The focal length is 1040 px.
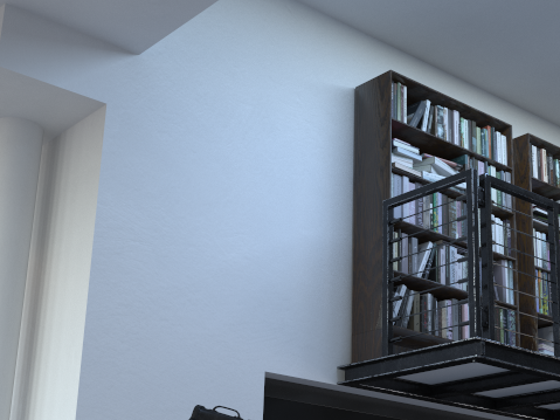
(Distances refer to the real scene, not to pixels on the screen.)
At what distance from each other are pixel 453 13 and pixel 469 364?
6.64ft

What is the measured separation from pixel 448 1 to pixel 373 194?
1167mm

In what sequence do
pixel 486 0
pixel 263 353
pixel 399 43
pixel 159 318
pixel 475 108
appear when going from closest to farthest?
pixel 159 318 → pixel 263 353 → pixel 486 0 → pixel 399 43 → pixel 475 108

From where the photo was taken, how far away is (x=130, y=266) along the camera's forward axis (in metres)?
4.68

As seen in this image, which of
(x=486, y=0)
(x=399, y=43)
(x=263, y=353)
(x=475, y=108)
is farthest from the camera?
(x=475, y=108)

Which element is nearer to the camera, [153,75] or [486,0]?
[153,75]

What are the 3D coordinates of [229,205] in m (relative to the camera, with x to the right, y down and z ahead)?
(-0.25, -0.02, 5.13)

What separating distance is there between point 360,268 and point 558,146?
1859 mm

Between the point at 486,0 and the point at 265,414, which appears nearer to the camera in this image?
the point at 265,414

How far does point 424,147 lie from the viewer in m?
5.94

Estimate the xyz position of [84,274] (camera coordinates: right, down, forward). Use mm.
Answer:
(-854, 283, 4580)

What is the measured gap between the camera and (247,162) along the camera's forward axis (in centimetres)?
527

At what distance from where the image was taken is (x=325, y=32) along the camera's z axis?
5.89m

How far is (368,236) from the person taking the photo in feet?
18.0

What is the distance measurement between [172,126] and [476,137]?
6.57 ft

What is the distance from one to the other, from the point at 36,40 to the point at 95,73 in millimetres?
300

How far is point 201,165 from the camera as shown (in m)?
5.08

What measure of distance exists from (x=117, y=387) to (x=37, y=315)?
0.63 meters

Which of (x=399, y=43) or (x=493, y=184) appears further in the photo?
(x=399, y=43)

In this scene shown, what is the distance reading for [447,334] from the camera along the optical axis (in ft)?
18.1

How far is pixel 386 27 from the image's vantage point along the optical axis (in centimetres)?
602

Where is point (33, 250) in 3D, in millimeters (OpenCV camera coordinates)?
(-1193, 200, 5081)

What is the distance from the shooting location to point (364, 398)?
18.1 feet
